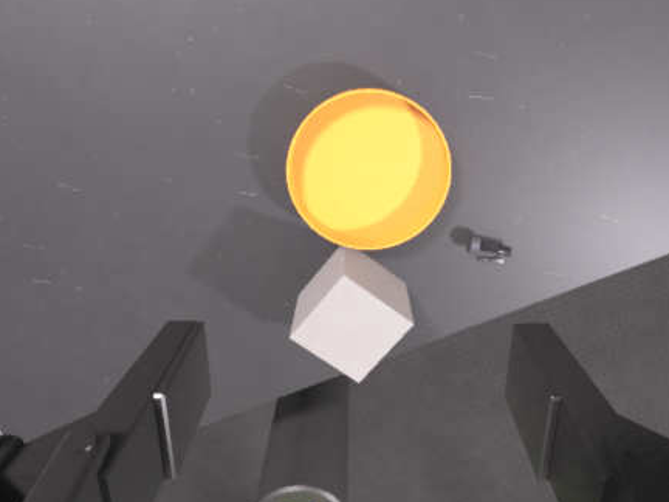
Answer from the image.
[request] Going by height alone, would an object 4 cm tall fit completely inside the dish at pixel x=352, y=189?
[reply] nope
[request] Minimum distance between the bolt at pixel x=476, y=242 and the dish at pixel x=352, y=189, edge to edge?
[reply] 4 cm
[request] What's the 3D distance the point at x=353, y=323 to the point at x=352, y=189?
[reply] 10 cm
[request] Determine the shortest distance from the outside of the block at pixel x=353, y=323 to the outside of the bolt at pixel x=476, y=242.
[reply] 6 cm
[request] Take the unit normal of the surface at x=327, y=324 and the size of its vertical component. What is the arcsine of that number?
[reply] 90°
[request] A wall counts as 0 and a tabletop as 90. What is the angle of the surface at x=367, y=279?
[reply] 0°
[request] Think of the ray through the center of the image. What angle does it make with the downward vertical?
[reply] 24°
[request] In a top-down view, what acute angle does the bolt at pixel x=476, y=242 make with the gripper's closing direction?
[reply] 13°
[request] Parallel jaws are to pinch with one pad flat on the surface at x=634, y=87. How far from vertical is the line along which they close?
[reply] 0°
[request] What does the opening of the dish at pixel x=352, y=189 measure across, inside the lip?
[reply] 11 cm
